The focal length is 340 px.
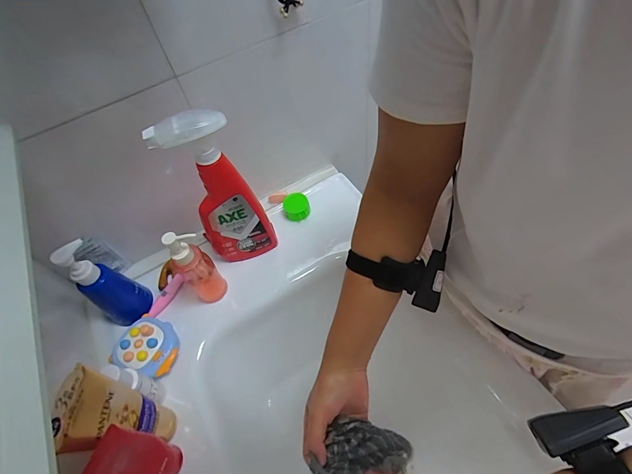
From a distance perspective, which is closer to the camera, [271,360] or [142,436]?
[142,436]

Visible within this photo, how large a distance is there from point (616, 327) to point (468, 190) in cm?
14.7

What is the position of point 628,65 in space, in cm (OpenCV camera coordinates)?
(14.6, -8.0, 16.1)

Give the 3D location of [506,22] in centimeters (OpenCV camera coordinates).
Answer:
(9.9, -11.2, 17.9)

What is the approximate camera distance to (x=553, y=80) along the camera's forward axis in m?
0.18

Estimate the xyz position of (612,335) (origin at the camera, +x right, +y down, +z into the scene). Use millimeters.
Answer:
(227, 76, 264)

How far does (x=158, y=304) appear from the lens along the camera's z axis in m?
0.53

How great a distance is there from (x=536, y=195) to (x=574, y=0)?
0.370ft

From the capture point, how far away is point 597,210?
0.21m

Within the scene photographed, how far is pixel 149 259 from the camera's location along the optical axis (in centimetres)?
58.3

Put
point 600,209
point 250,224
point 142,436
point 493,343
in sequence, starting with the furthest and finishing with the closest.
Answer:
point 250,224
point 493,343
point 142,436
point 600,209

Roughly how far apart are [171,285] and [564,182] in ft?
1.71

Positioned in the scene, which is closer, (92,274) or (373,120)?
(92,274)

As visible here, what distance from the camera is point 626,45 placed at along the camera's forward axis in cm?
15.8

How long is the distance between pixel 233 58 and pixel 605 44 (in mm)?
400

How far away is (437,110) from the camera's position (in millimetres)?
250

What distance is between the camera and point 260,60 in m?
0.48

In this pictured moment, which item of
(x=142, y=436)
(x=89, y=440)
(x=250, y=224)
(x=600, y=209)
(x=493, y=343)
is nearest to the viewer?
(x=600, y=209)

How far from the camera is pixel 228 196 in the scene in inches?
18.27

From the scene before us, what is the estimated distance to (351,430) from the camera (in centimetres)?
39.4

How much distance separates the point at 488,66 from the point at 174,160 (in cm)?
33.6

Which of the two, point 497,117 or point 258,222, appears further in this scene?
point 258,222

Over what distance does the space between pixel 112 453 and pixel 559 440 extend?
40.9cm
